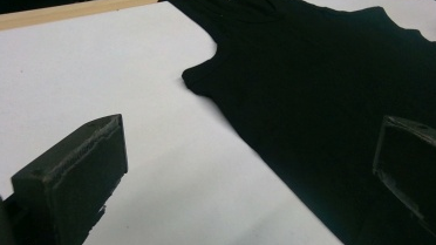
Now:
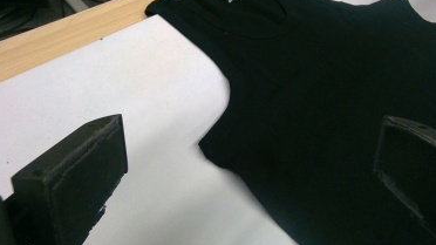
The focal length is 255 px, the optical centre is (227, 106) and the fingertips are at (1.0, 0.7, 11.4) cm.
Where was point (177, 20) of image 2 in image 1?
[183, 5]
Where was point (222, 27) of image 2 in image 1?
[219, 12]
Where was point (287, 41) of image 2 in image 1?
[273, 26]
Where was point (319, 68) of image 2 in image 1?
[298, 45]
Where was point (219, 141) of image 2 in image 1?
[200, 76]
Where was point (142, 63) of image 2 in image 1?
[147, 27]
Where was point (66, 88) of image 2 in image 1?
[80, 34]
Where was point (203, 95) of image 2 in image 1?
[193, 50]
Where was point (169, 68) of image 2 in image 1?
[169, 32]
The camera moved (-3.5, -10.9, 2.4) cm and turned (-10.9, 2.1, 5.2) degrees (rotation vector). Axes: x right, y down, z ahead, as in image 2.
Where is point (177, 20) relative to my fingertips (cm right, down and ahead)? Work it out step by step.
In image 1: (183, 5)
Lens distortion: small
Corrected for the turn = (183, 5) rotated by (10.9, -2.1, -5.2) degrees = (156, -52)
Disparity in y = -52 − 20 = -72 px
Pixels from centre = -52 − 106 = -158 px
Depth = (focal length × move down − pixels from centre × move ahead) ÷ disparity = (255 × (-10.9) − (-158) × 2.4) ÷ (-72) = (-2779.5 − (-379.2)) ÷ (-72) = -2400.3 ÷ (-72) = 33.3 cm
Right of the camera = (x − centre x) × depth ÷ focal length = (177 − 227) × 33.3 ÷ 255 = -6.5 cm
Down from the camera = (y − centre y) × depth ÷ focal length = (20 − 106) × 33.3 ÷ 255 = -11.2 cm
From the fingertips = (right, down, depth) − fingertips = (-6.5, -11.2, 33.3) − (1.0, 0.7, 11.4) = (-7.5, -11.9, 21.9) cm
If I closed now, would that point be between the fingertips? no
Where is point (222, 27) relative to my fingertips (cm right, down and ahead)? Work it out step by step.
In image 1: (219, 12)
Lens distortion: small
Corrected for the turn = (219, 12) rotated by (10.9, -2.1, -5.2) degrees = (197, -47)
Disparity in y = -47 − 27 = -74 px
Pixels from centre = -47 − 106 = -153 px
Depth = (focal length × move down − pixels from centre × move ahead) ÷ disparity = (255 × (-10.9) − (-153) × 2.4) ÷ (-74) = (-2779.5 − (-367.2)) ÷ (-74) = -2412.3 ÷ (-74) = 32.6 cm
Right of the camera = (x − centre x) × depth ÷ focal length = (222 − 227) × 32.6 ÷ 255 = -0.6 cm
Down from the camera = (y − centre y) × depth ÷ focal length = (27 − 106) × 32.6 ÷ 255 = -10.1 cm
From the fingertips = (right, down, depth) − fingertips = (-0.6, -10.1, 32.6) − (1.0, 0.7, 11.4) = (-1.6, -10.8, 21.2) cm
If I closed now, would that point be between the fingertips? no
